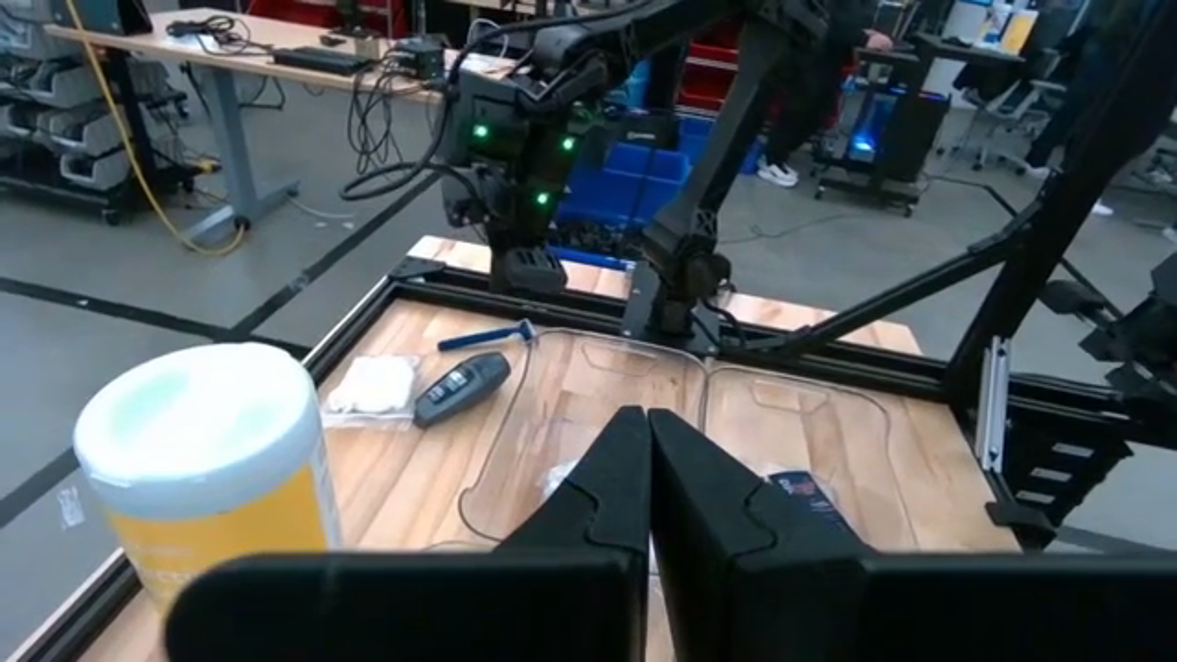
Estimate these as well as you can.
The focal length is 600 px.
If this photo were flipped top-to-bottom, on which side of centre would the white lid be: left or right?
Left
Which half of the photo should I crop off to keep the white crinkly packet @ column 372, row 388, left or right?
Right
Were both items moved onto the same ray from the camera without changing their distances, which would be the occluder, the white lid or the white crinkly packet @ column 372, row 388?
The white lid
